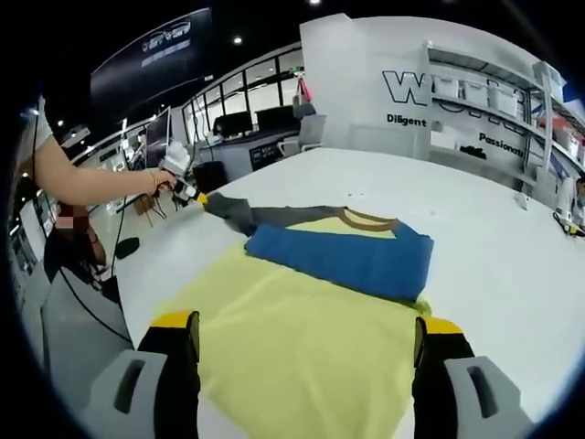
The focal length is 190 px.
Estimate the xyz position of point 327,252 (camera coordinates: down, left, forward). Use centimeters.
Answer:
(4.2, -4.5, 32.1)

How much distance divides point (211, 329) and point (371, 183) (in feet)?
1.869

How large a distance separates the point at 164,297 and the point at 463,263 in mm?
538

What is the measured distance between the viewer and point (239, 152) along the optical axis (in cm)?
210.2

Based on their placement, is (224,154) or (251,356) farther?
(224,154)

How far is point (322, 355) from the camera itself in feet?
0.588

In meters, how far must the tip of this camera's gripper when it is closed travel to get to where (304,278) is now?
0.154

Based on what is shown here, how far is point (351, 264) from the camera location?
0.956 feet

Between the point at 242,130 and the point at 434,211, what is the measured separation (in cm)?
295.5

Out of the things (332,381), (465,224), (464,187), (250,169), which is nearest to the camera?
(332,381)

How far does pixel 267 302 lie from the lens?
0.818 feet

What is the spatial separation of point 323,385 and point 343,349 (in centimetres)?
4.8

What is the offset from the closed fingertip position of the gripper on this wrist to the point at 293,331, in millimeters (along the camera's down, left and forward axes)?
(70, 20, 81)

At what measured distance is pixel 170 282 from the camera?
0.973 ft

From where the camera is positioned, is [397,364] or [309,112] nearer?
[397,364]

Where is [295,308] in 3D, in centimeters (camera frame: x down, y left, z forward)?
(10.6, 0.7, 23.7)

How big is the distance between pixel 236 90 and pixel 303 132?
290.3 cm

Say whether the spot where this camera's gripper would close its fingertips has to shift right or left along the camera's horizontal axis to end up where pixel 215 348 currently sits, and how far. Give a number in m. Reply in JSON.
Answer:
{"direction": "left", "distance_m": 0.118}

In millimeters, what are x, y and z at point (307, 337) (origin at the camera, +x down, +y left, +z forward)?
(128, -8, 201)

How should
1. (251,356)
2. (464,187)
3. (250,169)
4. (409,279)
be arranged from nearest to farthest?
(251,356)
(409,279)
(464,187)
(250,169)

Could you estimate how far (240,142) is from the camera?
7.008ft

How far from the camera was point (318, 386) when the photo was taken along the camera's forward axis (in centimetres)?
14.8

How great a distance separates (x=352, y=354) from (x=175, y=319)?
0.593 feet

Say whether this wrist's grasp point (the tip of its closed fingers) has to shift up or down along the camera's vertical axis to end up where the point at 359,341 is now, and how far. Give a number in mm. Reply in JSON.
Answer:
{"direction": "down", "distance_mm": 75}

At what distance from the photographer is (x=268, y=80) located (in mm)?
3083

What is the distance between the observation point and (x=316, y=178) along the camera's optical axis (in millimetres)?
643

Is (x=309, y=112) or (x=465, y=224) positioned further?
(x=309, y=112)
